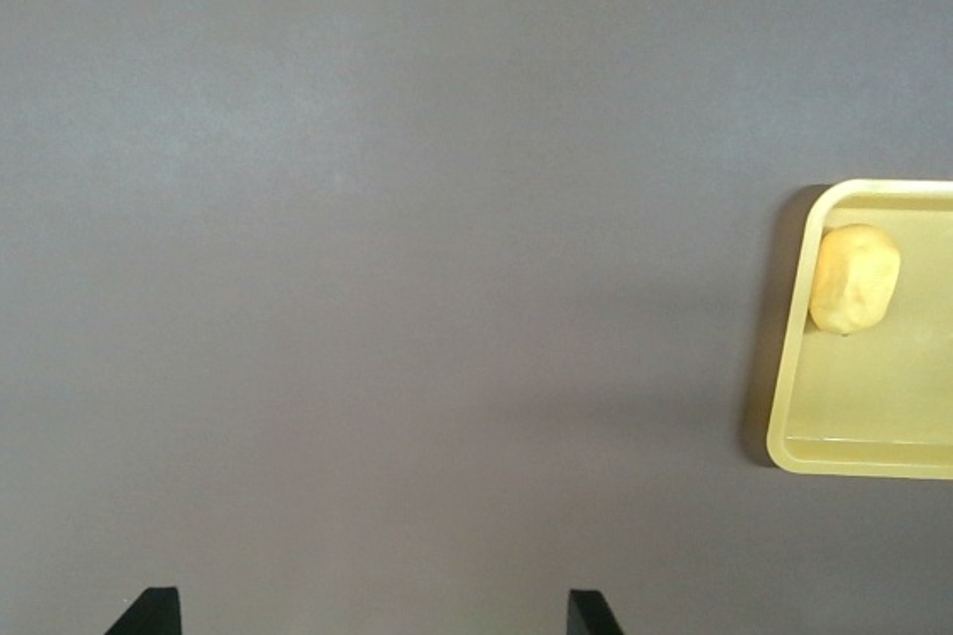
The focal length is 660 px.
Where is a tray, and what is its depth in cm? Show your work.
Location: (864, 398)
Opposite edges: (859, 180), (859, 474)
Size in pixels = 474 - 180 = 294 px
Physical size: about 26.5 cm
Distance from the camera = focal length * physical size / size in pixels = 660 * 26.5 / 294 = 59.5 cm
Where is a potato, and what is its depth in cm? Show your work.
Location: (857, 271)
Opposite edges: (844, 334), (865, 225)
Size in pixels = sqrt((865 - 844)^2 + (334 - 225)^2) = 111 px
Physical size: about 9.2 cm
Distance from the camera = focal length * physical size / size in pixels = 660 * 9.2 / 111 = 54.7 cm
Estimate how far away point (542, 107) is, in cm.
55.6
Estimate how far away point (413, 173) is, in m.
0.577
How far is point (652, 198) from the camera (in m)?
0.570
